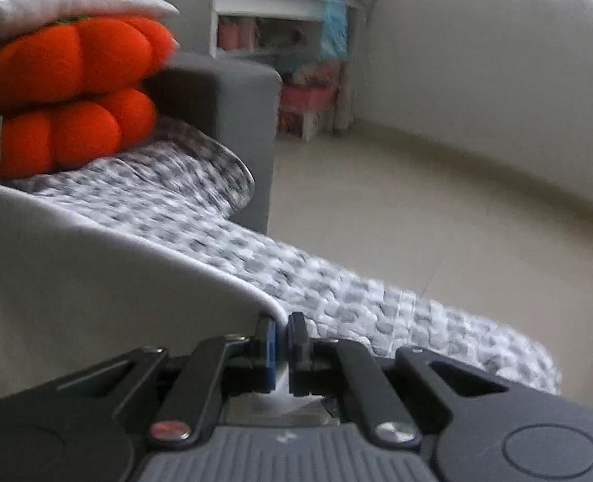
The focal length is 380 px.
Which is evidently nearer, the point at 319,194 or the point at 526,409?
the point at 526,409

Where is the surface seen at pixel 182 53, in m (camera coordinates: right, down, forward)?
(-0.253, -0.417, 0.757)

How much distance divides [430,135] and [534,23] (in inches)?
32.61

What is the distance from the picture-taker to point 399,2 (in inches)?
64.36

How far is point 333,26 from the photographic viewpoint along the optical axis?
1.495 metres

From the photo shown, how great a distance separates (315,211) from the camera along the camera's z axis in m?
1.322

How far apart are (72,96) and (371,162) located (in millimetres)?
1453

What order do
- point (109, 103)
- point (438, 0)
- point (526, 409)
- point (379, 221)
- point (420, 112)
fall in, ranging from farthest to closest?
1. point (420, 112)
2. point (438, 0)
3. point (379, 221)
4. point (109, 103)
5. point (526, 409)

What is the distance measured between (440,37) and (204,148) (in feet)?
5.137

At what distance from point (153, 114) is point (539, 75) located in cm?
172.3

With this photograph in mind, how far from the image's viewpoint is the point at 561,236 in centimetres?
134.6

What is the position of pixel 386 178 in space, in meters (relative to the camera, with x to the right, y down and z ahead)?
(0.391, -0.267, 1.612)

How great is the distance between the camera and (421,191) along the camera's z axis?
60.99 inches

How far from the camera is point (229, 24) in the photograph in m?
1.400

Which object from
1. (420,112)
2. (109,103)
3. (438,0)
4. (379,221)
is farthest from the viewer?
(420,112)

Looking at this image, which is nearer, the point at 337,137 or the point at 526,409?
the point at 526,409

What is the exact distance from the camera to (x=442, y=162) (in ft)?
6.016

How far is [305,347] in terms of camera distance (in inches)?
3.86

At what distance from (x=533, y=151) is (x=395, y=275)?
1165 mm

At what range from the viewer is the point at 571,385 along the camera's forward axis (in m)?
0.728

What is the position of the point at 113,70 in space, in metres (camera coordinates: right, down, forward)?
(-0.277, -0.258, 0.493)

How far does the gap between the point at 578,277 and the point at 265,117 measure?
1219 mm

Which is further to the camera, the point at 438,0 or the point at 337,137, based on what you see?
the point at 337,137
